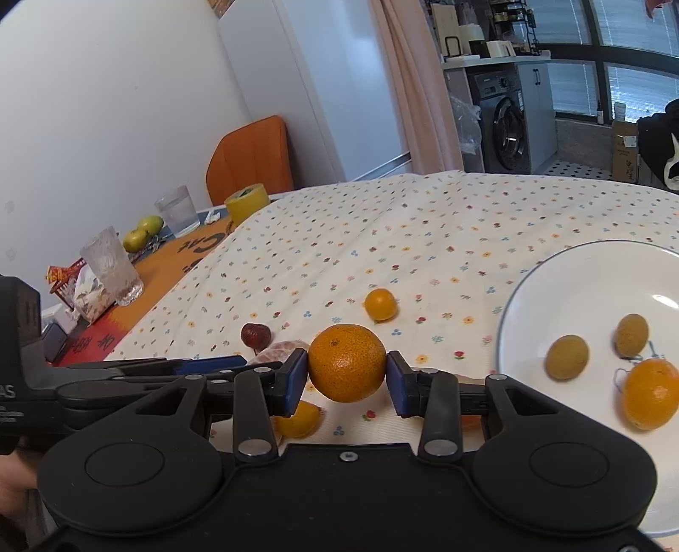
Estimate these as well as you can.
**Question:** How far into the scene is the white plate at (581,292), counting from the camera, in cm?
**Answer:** 17.8 centimetres

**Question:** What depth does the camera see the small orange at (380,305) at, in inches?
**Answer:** 9.5 inches

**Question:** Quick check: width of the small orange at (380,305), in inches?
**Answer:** 0.9 inches

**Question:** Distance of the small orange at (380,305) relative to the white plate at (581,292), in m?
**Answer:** 0.152 metres

